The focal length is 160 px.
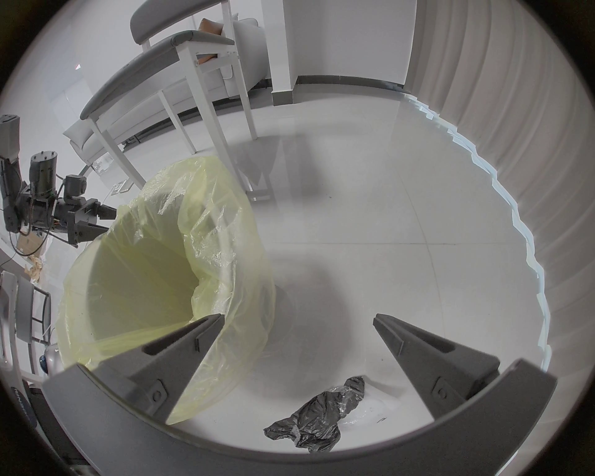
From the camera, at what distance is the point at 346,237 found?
0.387 m

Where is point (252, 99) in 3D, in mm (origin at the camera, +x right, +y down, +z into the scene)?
(-374, -1154, 1053)

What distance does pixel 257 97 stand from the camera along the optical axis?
42.28 inches

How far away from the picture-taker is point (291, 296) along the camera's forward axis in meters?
0.332

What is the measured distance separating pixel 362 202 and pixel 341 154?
0.245 m

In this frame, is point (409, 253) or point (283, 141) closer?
point (409, 253)

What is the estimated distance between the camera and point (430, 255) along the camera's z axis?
1.127ft

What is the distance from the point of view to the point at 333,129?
669 millimetres

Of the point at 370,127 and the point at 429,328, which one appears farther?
the point at 370,127

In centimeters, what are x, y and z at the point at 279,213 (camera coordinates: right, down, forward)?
(-5.0, -6.9, 43.8)

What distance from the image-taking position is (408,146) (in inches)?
23.20

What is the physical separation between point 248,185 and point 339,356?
0.530 metres

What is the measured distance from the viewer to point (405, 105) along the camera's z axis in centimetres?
92.8

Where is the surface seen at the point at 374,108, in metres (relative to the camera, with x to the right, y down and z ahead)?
(0.516, -0.873, 0.831)

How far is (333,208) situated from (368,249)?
147 mm

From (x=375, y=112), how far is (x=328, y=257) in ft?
3.444

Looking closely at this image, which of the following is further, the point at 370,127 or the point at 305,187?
the point at 370,127

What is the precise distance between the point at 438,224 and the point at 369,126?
2.005 feet

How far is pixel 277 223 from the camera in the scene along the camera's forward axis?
1.387 ft

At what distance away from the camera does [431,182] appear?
0.469 metres

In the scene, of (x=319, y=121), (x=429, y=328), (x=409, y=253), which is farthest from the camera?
(x=319, y=121)

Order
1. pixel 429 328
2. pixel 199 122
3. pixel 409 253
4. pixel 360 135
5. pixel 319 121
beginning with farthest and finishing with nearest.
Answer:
1. pixel 199 122
2. pixel 319 121
3. pixel 360 135
4. pixel 409 253
5. pixel 429 328

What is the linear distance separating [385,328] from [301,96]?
1.452 metres
